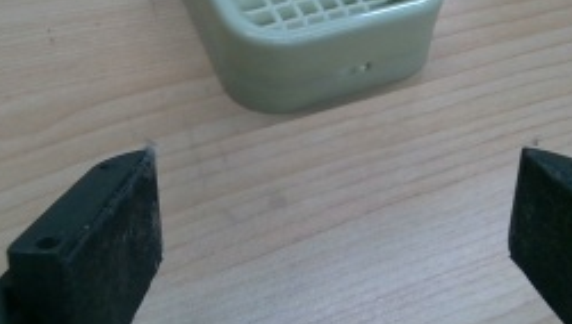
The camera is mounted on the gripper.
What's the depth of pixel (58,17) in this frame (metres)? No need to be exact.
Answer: ~0.20 m.
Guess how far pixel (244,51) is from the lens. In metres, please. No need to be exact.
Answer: ~0.16 m.
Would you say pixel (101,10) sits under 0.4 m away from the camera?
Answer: Yes.
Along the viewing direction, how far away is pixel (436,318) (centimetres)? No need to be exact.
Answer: ~14 cm.
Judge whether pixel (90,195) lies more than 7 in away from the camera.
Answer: No.
